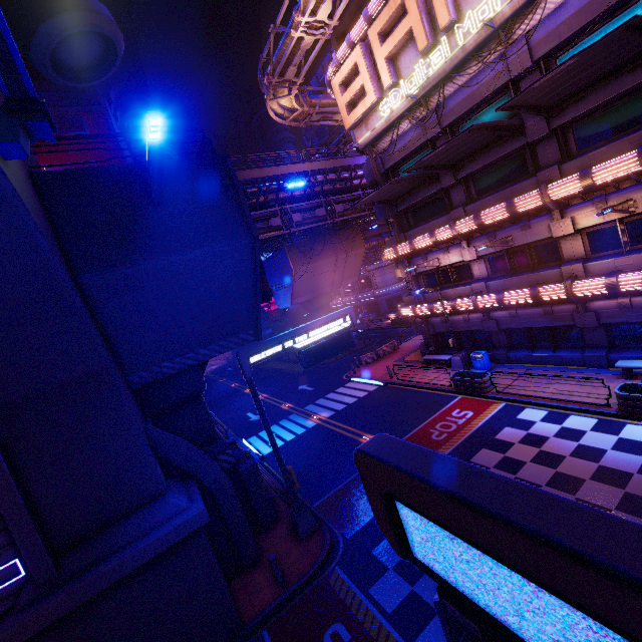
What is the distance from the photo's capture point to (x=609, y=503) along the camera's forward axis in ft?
30.7

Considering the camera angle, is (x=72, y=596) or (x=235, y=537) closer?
(x=72, y=596)

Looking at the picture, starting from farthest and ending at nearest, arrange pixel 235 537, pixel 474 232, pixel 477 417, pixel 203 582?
pixel 474 232, pixel 477 417, pixel 235 537, pixel 203 582

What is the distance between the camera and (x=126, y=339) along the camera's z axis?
995 centimetres

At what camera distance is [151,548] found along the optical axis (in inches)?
316

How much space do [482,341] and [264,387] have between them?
75.7 feet

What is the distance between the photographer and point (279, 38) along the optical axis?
77.7m

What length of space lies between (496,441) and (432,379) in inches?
289

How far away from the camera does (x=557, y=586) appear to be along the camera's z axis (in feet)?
4.37

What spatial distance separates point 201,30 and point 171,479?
91.2m

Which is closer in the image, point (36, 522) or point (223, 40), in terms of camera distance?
point (36, 522)

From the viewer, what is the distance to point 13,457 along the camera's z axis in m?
7.45

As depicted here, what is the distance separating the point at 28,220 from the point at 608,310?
826 inches

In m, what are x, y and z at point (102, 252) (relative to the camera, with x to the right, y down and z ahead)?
(-5.67, -1.79, 8.34)

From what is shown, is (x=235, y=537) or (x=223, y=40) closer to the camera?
(x=235, y=537)

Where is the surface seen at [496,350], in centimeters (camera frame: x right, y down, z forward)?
(1134, 192, 2080)

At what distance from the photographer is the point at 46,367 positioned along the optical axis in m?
7.67

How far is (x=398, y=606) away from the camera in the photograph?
855 centimetres

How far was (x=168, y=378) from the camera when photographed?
12070 millimetres

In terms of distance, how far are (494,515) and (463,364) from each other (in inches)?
859

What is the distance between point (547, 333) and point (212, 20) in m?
85.6

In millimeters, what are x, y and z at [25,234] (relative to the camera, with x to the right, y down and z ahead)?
(-5335, -1567, 5797)

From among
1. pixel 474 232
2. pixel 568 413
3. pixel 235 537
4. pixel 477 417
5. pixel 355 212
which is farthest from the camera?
pixel 355 212
